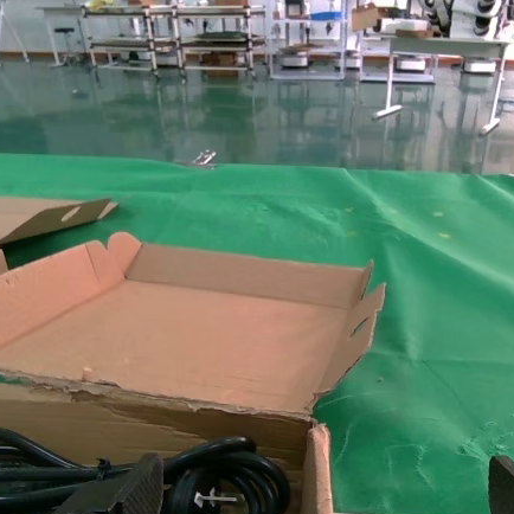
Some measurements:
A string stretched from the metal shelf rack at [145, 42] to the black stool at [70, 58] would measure ninety-three centimetres.
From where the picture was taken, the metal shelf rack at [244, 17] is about four hundred twenty centimetres away.
